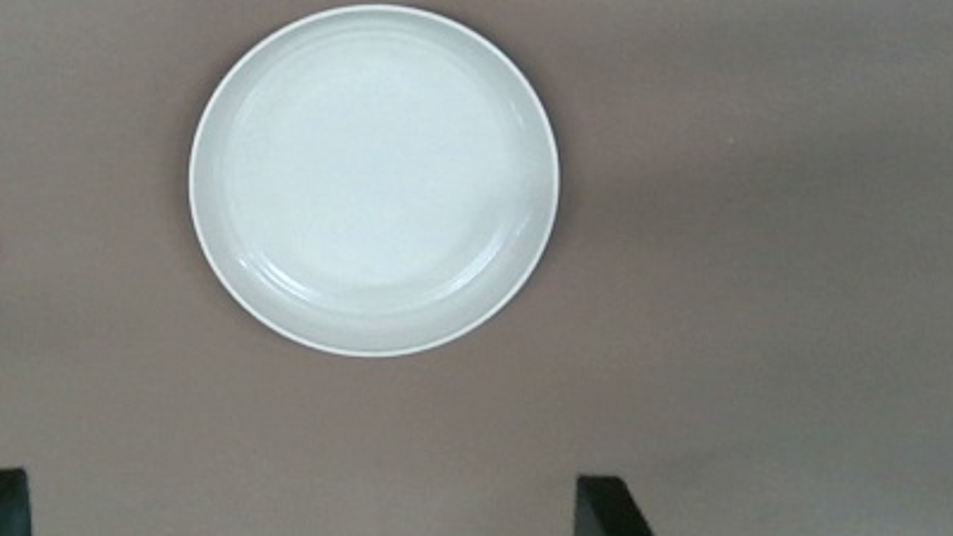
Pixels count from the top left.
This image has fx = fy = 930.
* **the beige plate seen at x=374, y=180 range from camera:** 518 mm
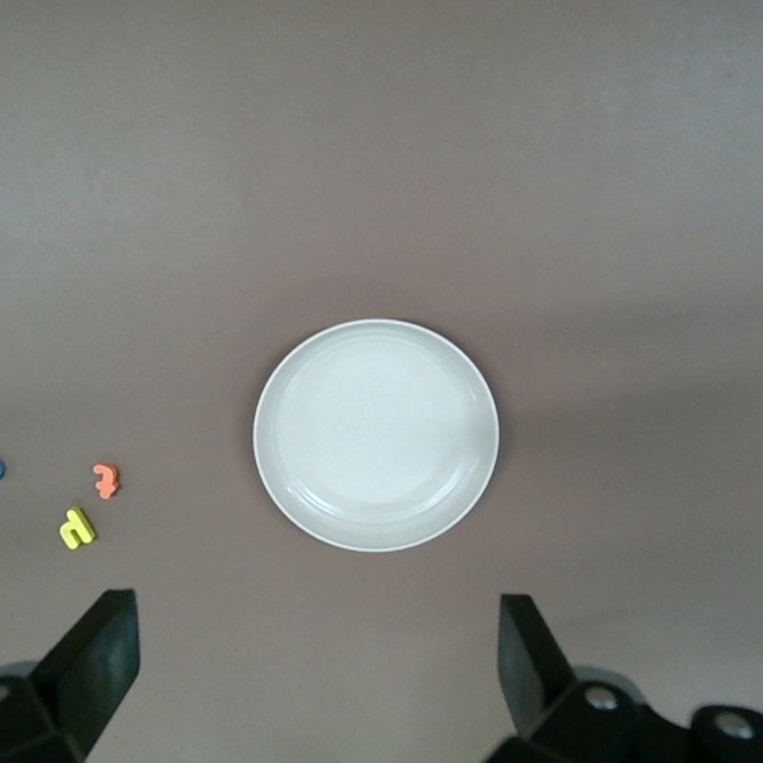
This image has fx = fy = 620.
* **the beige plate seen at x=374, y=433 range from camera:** 517 mm
